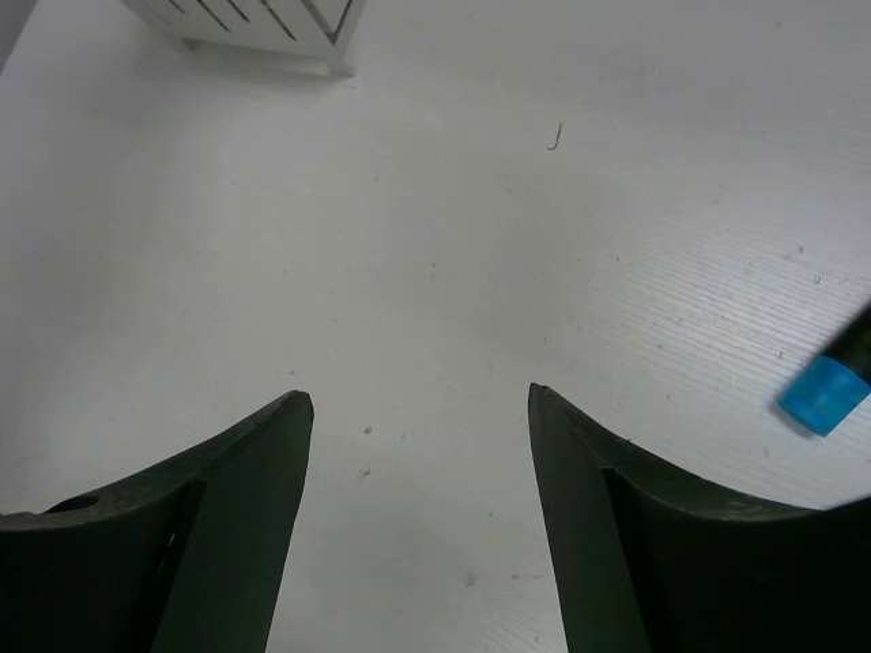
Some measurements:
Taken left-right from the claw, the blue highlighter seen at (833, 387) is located 20 centimeters to the right.
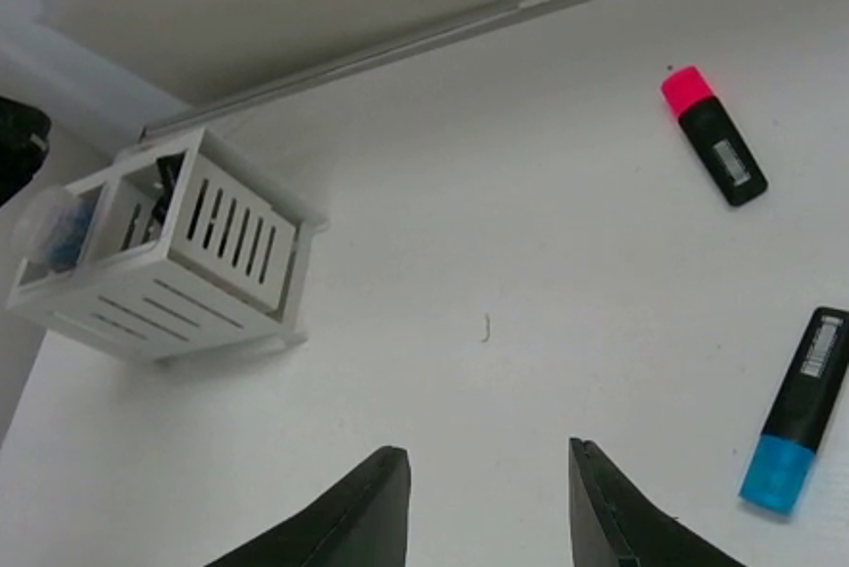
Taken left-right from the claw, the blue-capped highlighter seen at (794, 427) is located 14 centimeters to the right.
